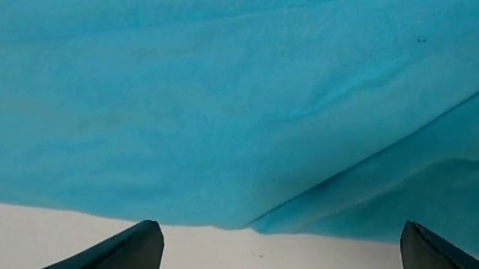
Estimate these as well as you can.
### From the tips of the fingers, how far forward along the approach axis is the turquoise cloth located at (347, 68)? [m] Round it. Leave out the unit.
0.08

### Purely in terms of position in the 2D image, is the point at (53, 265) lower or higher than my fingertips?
Lower.

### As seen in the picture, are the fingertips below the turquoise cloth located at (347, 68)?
Yes.

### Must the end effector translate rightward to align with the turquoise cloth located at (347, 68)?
Yes.

